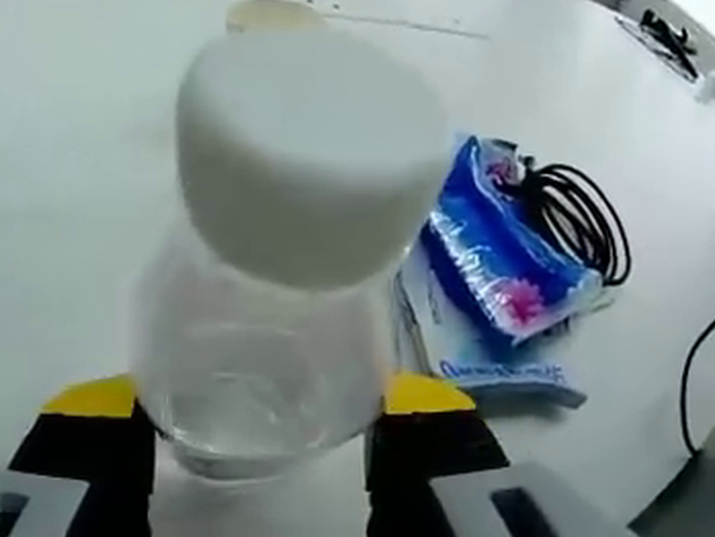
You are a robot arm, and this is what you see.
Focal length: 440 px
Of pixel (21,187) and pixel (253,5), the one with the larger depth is pixel (253,5).
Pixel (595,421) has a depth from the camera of 23.9 cm.
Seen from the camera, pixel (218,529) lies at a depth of 15.7 cm.
